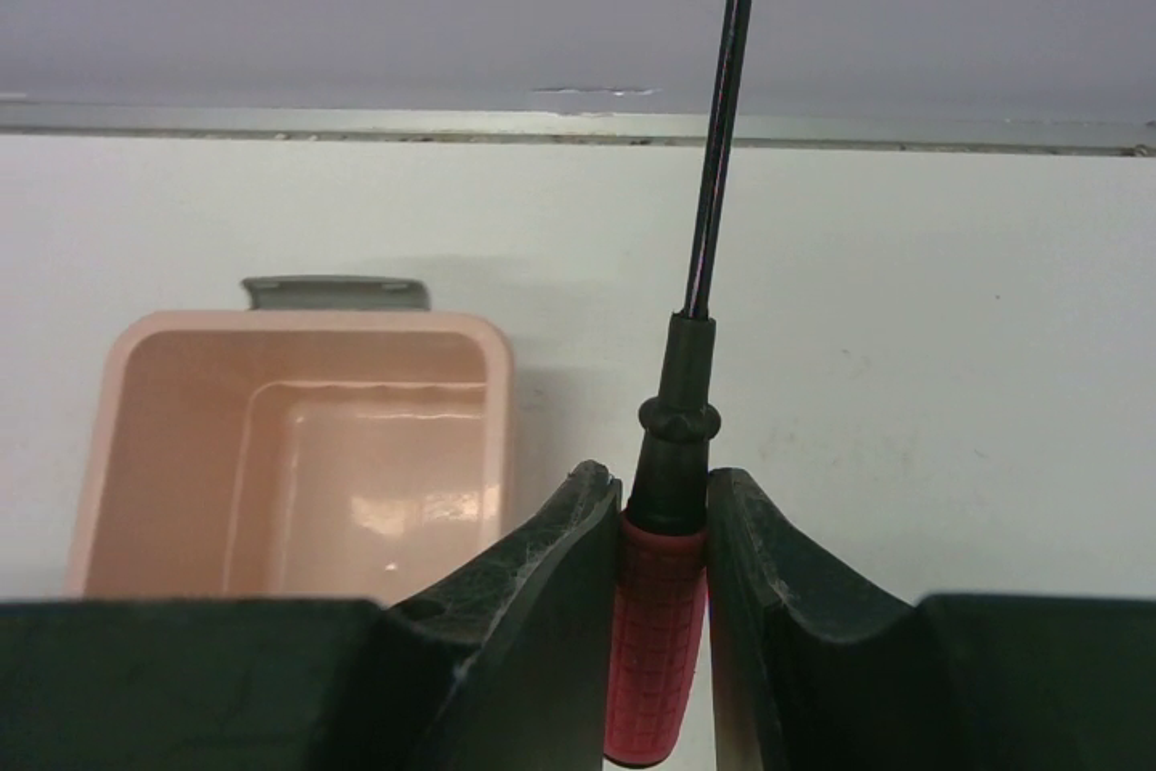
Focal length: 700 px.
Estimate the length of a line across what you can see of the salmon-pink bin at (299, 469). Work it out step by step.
True size ≈ 21.3 cm
Opposite edges: (93, 434), (509, 443)
Apparent size = √((509 - 93)² + (443 - 434)²) = 416 px
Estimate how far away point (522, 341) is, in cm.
51.8
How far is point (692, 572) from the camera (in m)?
0.127
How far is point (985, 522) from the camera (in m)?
0.497
